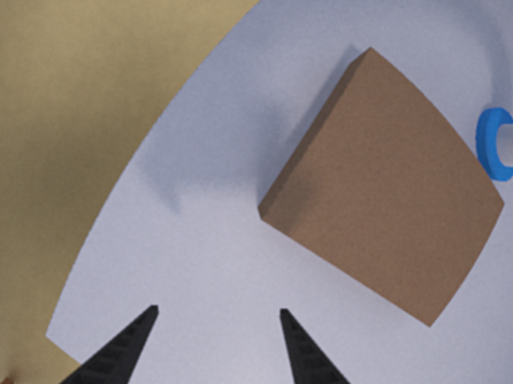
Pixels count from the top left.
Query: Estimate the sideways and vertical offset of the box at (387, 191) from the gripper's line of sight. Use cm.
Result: 12.2 centimeters to the right and 6.2 centimeters up
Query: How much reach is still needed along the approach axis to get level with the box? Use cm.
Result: approx. 5.0 centimeters
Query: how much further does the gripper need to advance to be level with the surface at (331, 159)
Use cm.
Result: approx. 5.0 centimeters
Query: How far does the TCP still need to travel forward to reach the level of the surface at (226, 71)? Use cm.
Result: approx. 9.5 centimeters
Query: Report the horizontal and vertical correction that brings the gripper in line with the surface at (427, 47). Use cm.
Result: 21.0 centimeters to the right and 21.4 centimeters up
